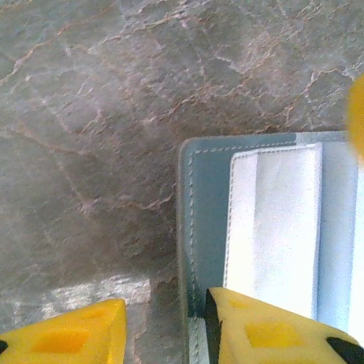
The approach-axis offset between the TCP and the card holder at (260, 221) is 4 centimeters.
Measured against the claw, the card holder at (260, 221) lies right.
